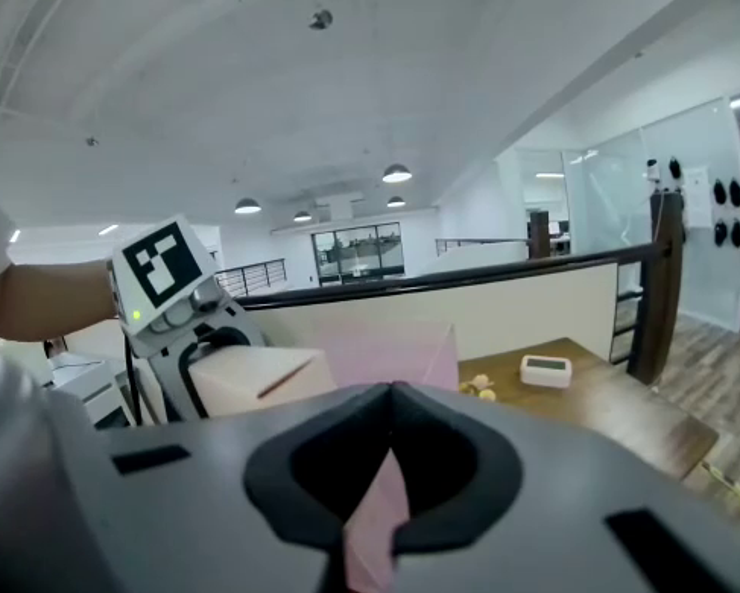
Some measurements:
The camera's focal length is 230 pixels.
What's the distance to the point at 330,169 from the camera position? 5.20m or so.
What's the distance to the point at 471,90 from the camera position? 2.14m or so.
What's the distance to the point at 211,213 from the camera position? 5.27m or so.
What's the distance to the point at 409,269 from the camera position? 7.38m or so.
